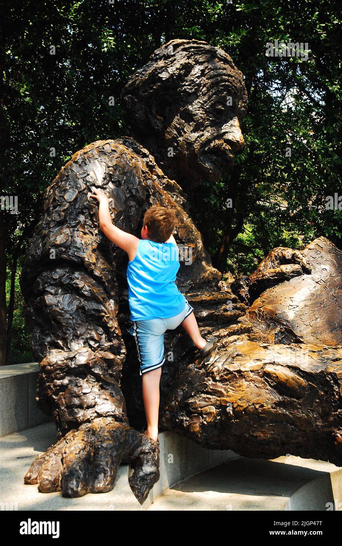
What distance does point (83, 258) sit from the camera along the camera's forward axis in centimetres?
301

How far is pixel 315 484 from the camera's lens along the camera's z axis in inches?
143

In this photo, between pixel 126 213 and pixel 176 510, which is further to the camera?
pixel 126 213

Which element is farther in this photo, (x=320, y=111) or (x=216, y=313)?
(x=320, y=111)

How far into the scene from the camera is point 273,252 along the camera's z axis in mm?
4723

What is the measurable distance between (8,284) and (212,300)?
39.5 ft

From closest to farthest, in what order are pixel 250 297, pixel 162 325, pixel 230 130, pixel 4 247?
1. pixel 162 325
2. pixel 230 130
3. pixel 250 297
4. pixel 4 247

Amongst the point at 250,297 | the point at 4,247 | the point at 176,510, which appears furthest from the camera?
the point at 4,247

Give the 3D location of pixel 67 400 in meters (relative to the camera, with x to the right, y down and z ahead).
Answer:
(-0.56, 0.70, 2.77)

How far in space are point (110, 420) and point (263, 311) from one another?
180 cm

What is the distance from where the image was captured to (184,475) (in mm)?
3564

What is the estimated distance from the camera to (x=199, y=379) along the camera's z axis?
3.19 metres

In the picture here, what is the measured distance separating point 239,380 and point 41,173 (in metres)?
4.58

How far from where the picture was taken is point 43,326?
120 inches

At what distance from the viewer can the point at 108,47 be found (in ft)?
21.4

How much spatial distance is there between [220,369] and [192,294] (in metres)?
0.66

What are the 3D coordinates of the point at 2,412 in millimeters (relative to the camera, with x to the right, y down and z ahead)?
(-1315, 1088, 3984)

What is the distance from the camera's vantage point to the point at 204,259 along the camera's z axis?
12.8 feet

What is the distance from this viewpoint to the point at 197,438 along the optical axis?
10.2ft

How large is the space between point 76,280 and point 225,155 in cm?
162

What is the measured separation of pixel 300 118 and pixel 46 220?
18.4 feet

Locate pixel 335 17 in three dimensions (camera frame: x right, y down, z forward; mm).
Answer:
(2436, -3793, 7559)

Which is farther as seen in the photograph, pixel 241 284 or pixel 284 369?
pixel 241 284
